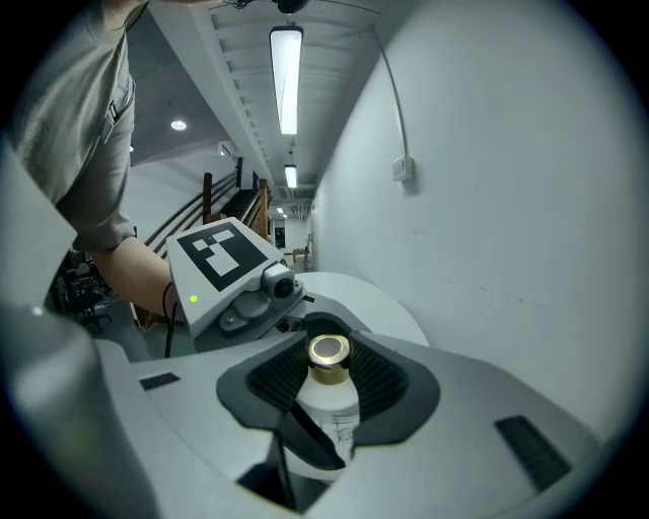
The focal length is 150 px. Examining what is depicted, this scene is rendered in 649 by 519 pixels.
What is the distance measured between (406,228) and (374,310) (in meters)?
0.376

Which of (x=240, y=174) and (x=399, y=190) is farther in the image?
(x=240, y=174)

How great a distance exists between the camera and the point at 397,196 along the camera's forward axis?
2.142 ft

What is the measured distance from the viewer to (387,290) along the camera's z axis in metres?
0.768

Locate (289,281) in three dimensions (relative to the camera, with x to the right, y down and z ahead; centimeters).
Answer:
(-3.4, 2.1, 13.6)

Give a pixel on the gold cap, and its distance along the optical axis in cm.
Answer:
(330, 353), 10.2 cm

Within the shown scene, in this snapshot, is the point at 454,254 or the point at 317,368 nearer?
the point at 317,368

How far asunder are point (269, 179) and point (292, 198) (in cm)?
110.6

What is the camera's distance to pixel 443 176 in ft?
1.267

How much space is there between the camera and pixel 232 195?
450.1 centimetres

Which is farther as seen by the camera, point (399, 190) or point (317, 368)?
point (399, 190)

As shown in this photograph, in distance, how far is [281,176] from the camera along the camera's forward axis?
3.649 metres

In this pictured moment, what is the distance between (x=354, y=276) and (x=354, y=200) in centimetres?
63.6

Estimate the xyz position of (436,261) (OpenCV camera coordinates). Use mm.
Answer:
(369, 9, 456)

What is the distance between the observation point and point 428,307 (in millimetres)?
486

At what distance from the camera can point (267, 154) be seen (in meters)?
2.454

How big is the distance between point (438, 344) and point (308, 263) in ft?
15.122

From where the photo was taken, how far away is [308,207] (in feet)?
15.250

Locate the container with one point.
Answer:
[334,416]
